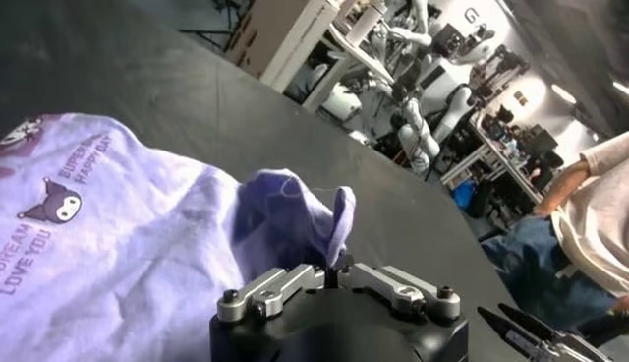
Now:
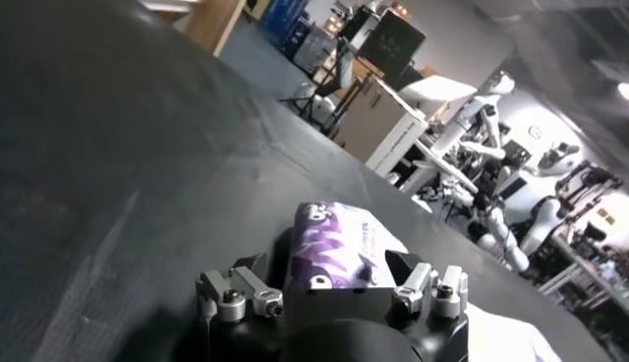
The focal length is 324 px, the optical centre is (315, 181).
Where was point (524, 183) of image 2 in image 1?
[442, 71]
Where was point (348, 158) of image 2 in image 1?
[203, 58]
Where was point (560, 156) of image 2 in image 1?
[477, 42]
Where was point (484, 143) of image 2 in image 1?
[414, 28]
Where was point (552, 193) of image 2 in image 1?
[466, 80]
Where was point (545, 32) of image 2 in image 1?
out of view
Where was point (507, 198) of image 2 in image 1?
[426, 87]
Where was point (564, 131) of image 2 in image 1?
[497, 13]
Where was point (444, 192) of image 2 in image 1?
[369, 83]
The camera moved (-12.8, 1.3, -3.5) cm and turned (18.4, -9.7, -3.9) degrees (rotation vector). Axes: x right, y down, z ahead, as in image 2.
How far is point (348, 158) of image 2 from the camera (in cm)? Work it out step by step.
In image 1: (203, 58)
Lens distortion: small
With the camera's turn undone = (203, 58) rotated by (-18.4, 9.7, 3.9) degrees = (271, 165)
Parallax in x = 271 - 348 = -77 px
Pixels from centre = 271 - 315 = -44 px
Depth = (focal length * move right - pixels from centre * move ahead) / parallax = (324 * (-12.8) - (-44) * (-3.5)) / (-77) = (-4147.2 - 154) / (-77) = -4301.2 / (-77) = 55.9 cm
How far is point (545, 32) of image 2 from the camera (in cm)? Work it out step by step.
In image 1: out of view, so can't triangulate
Depth by eye ≈ 600.8 cm
